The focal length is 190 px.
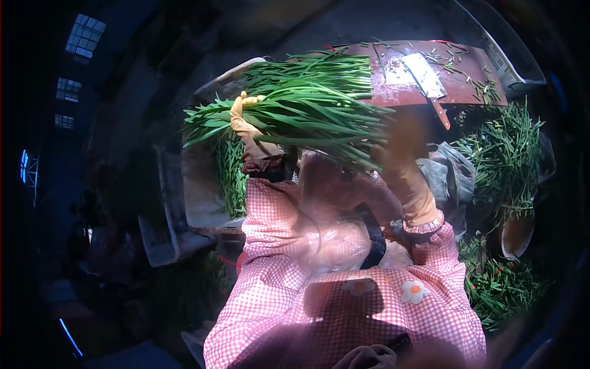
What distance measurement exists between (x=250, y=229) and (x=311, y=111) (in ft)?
0.771

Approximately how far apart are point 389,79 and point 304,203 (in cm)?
46.3

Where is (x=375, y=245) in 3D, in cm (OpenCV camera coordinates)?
(13.4, 11.8, 34.0)

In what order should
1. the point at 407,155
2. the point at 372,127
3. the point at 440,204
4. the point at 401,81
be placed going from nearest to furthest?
the point at 407,155, the point at 372,127, the point at 401,81, the point at 440,204

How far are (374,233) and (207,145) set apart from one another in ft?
2.562

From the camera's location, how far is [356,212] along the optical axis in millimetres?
444

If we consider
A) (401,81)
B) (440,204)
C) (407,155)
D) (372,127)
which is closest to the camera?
(407,155)

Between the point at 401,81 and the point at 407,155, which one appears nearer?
the point at 407,155

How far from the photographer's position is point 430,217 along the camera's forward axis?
27.2cm

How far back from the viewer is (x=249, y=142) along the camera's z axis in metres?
0.329

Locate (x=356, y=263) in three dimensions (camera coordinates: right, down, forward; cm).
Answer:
(9.2, 14.8, 32.8)

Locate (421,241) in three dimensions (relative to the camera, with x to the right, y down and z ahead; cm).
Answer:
(22.1, 10.9, 30.6)

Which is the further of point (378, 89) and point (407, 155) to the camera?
point (378, 89)

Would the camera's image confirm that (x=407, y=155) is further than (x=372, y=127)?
No

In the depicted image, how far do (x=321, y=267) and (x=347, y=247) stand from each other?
6.7cm

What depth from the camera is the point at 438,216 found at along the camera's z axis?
0.908 feet

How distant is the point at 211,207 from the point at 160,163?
0.408 meters

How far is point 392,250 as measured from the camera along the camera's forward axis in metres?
0.334

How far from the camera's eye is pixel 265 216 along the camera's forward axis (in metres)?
0.334

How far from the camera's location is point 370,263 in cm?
32.7

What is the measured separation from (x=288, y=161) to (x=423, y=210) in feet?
0.900

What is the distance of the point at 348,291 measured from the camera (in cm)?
22.5

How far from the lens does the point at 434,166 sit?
1.643 ft
